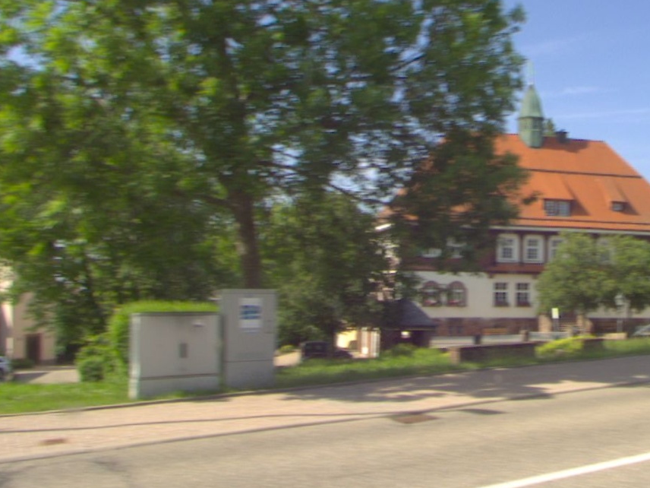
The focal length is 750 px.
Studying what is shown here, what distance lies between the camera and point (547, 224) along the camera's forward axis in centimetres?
5962

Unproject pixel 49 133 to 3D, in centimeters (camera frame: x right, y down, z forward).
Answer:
(-361, -140, 1091)

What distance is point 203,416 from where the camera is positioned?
347 inches

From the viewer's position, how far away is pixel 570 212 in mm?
61247

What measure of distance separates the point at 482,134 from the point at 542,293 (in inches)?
1608

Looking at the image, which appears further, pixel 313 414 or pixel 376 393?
pixel 376 393

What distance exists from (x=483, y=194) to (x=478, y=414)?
4.85m

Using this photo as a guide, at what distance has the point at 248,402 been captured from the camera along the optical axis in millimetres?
9767

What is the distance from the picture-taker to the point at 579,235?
51.5 m

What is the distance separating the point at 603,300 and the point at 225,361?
148 ft

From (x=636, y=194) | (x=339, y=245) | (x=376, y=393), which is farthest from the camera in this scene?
(x=636, y=194)

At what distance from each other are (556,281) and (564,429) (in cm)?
4491

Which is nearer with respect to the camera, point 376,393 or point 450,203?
point 376,393

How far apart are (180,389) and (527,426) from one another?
5014 millimetres

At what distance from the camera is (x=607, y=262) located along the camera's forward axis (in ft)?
199

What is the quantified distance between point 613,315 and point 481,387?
179 ft

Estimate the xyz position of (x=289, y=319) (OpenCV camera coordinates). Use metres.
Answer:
(-1.96, 4.27, 44.47)

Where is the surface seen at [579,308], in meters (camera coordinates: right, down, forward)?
(17.87, 4.26, 50.24)

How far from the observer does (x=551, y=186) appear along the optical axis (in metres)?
62.9

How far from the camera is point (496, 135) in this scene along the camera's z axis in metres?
12.9

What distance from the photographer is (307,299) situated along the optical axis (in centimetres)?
4586

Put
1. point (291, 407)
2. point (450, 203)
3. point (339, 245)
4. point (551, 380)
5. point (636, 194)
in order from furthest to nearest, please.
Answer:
point (636, 194)
point (339, 245)
point (450, 203)
point (551, 380)
point (291, 407)

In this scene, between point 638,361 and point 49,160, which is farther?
point 638,361
